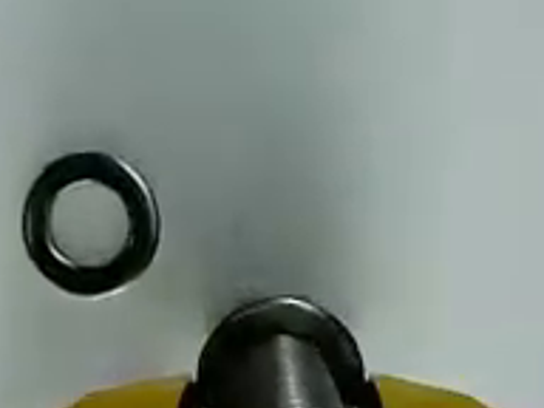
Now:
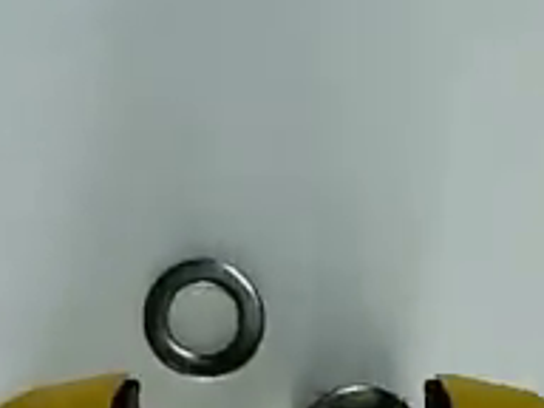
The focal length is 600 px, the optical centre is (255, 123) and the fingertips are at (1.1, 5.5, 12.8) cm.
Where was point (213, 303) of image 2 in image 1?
[100, 202]
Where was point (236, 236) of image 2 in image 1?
[123, 121]
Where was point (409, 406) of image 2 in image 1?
[347, 328]
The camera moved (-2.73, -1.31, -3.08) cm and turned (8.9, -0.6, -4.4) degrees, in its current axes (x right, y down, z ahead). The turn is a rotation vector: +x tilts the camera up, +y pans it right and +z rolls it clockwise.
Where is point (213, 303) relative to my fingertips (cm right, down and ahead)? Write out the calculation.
Same point in image 1: (100, 202)
Lens distortion: small
Corrected for the turn = (100, 202) rotated by (-8.9, 0.6, 4.4) degrees = (92, 287)
Shift in x = 92 - 213 = -121 px
Pixels from centre = 92 - 255 = -163 px
Depth = (focal length · move right - pixels from centre · move ahead) / shift = (600 · (-2.73) - (-163) · (-3.08)) / (-121) = (-1638 - 502.04) / (-121) = -2140.04 / (-121) = 17.7 cm
Right of the camera ≈ -1.3 cm
Down from the camera ≈ 5.5 cm
Offset = (right, down, depth) - fingertips = (-1.3, 5.5, 17.7) - (1.1, 5.5, 12.8) = (-2.4, 0.0, 4.9) cm
Between the fingers? no
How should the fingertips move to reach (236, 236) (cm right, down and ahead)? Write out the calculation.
Same point in image 1: (123, 121)
Lens distortion: small
Corrected for the turn = (123, 121) rotated by (-8.9, 0.6, 4.4) degrees = (125, 205)
Shift in x = 125 - 236 = -111 px
Pixels from centre = 125 - 255 = -130 px
Depth = (focal length · move right - pixels from centre · move ahead) / shift = (600 · (-2.73) - (-130) · (-3.08)) / (-111) = (-1638 - 400.4) / (-111) = -2038.4 / (-111) = 18.4 cm
Right of the camera = (x - centre x) · depth / focal length = (236 - 255) · 18.4 / 600 = -0.6 cm
Down from the camera = (y - centre y) · depth / focal length = (236 - 123) · 18.4 / 600 = 3.5 cm
Offset = (right, down, depth) - fingertips = (-0.6, 3.5, 18.4) - (1.1, 5.5, 12.8) = (-1.7, -2.0, 5.6) cm
Between the fingers? no
